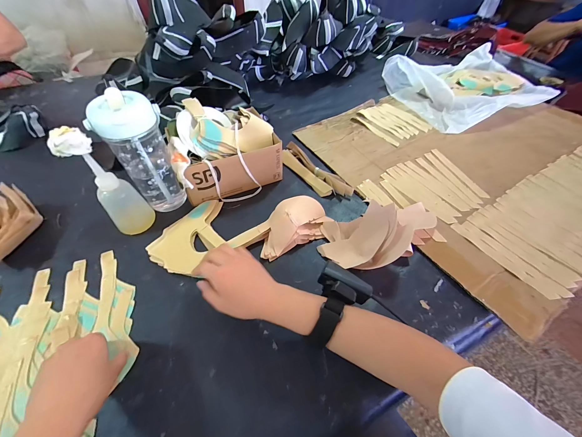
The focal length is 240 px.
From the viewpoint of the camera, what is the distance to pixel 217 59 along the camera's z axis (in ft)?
2.497

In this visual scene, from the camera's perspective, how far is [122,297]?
39.3 centimetres

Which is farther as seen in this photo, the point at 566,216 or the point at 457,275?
the point at 566,216

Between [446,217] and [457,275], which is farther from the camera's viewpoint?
[446,217]

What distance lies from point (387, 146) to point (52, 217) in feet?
2.507

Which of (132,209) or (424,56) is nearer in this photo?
(132,209)

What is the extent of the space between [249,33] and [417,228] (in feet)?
2.370

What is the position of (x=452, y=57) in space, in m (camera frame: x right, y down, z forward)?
(0.739, -0.736, 1.118)

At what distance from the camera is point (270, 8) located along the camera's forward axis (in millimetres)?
816

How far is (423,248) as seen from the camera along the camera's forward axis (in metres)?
0.442

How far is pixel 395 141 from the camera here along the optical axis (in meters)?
0.645

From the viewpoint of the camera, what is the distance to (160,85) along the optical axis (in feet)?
2.358

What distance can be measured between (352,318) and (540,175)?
58.6 cm

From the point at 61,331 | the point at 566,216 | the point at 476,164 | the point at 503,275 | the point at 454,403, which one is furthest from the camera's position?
the point at 476,164

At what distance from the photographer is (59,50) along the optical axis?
5.538ft

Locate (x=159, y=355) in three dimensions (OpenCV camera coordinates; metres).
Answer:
(-0.185, 0.193, 0.345)

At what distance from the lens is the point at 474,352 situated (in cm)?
103.5

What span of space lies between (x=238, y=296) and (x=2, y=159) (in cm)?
75.7

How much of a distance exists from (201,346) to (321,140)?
0.535 meters

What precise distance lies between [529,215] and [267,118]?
660 millimetres

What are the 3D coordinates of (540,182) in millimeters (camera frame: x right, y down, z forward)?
(547, -79, 536)

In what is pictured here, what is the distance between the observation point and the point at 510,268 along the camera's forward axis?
0.409 metres

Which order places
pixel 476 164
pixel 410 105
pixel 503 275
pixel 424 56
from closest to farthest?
pixel 503 275
pixel 476 164
pixel 410 105
pixel 424 56
